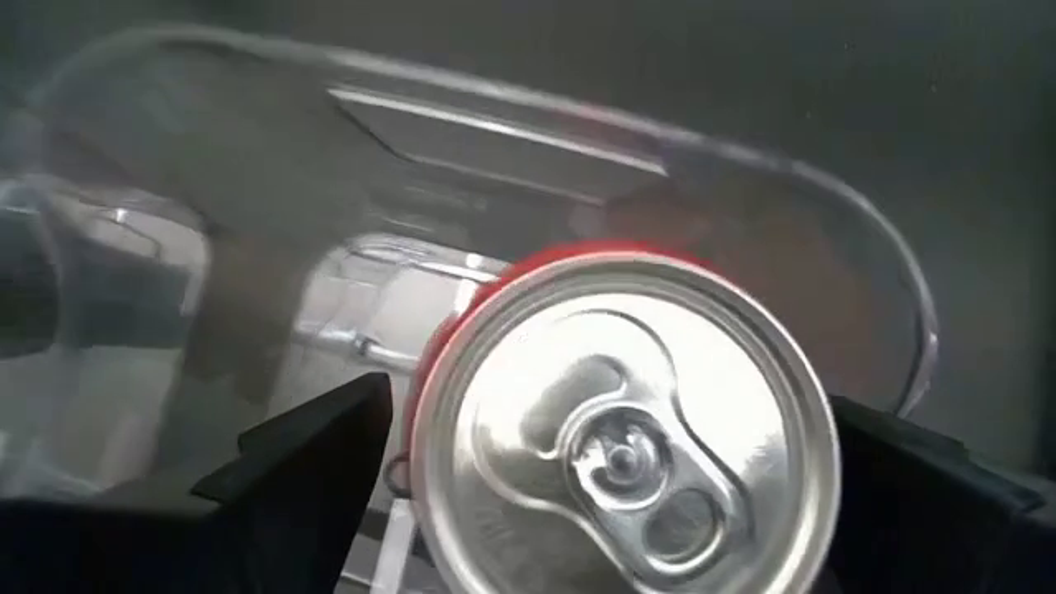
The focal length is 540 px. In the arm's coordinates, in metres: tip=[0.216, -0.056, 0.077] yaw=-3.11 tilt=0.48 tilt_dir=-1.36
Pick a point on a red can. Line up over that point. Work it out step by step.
Red can: at (619, 438)
Going straight down, the gripper lands at: (581, 390)
Offset right in the picture ≈ 0.006 m
Offset up in the picture ≈ -0.004 m
Picture right, in the arm's axes = (cos(yaw), sin(yaw)) = (cos(-3.11), sin(-3.11)) = (-1.000, -0.032)
Picture up, in the arm's axes = (-sin(yaw), cos(yaw)) = (0.032, -1.000)
Move = offset right · picture right + offset up · picture up = 0.006 · (-1.000, -0.032) + (-0.004) · (0.032, -1.000) = (-0.006, 0.004) m
Target = tip + move = (0.216, -0.056) + (-0.006, 0.004) = (0.210, -0.052) m
Distance to move = √((-0.006)² + 0.004²) = 0.007 m
Lined up before the move (within 0.02 m)? 0.007 < 0.02, so yes
